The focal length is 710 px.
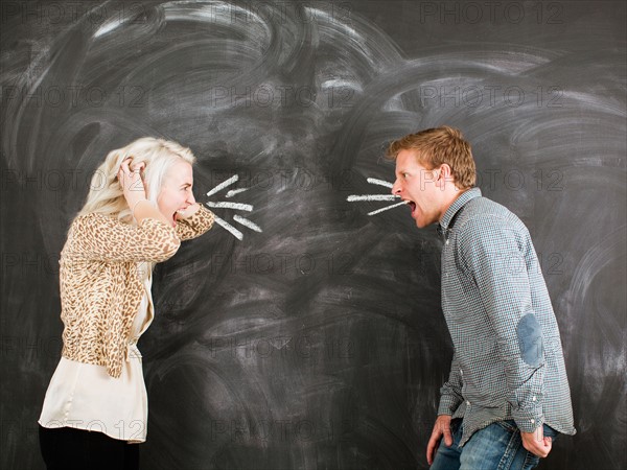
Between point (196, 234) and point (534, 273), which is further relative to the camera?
point (196, 234)

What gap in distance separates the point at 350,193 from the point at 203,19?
856 millimetres

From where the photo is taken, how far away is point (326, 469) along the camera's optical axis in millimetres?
2586

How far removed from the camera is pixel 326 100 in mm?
2623

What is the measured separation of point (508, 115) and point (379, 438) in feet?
4.13

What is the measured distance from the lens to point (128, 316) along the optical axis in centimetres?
214

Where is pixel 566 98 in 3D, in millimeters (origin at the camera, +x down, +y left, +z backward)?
(-493, -917, -2582)

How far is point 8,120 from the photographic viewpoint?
270 centimetres

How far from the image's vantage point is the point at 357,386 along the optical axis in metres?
2.59

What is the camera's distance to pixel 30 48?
8.91 feet

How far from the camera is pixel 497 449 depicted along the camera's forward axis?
72.2 inches

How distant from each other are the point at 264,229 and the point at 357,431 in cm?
81

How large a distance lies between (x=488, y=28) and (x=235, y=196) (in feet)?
3.65

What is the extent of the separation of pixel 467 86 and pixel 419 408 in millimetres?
1183

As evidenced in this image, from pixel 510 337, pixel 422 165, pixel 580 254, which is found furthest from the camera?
pixel 580 254

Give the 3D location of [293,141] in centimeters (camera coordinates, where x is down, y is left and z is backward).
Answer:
(-34, 7, -263)

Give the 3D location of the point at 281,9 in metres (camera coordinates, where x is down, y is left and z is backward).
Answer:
(-0.83, 0.12, -2.64)

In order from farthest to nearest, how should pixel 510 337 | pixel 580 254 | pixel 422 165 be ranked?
pixel 580 254 > pixel 422 165 > pixel 510 337

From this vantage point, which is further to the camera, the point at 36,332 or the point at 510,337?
the point at 36,332

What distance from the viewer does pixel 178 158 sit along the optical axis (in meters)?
2.36

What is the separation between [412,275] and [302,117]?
0.70m

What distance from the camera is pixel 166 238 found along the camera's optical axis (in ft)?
6.67

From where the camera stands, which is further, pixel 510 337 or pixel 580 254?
pixel 580 254
